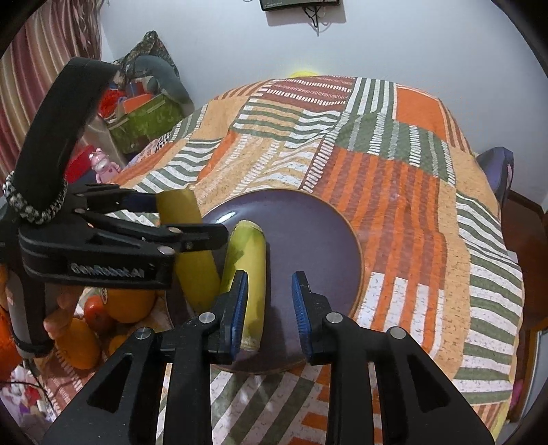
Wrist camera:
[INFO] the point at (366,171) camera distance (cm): 25.9
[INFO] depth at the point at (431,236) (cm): 17.4
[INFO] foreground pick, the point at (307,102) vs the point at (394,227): point at (394,227)
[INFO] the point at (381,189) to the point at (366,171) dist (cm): 3.5
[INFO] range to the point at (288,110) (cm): 37.1
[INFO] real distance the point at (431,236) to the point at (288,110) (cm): 33.7
